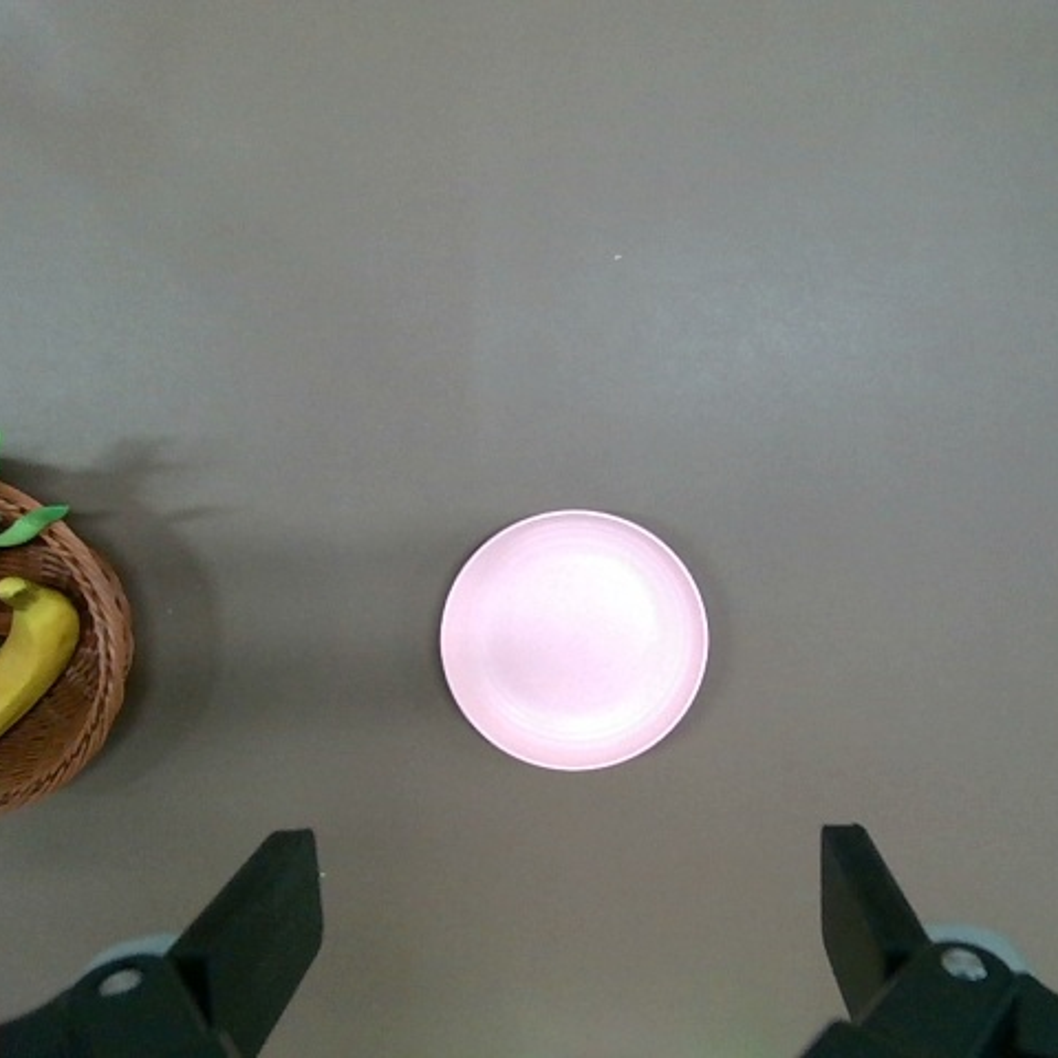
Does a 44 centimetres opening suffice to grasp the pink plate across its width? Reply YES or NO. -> YES.
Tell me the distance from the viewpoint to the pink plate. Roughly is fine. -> Maybe 64 centimetres.
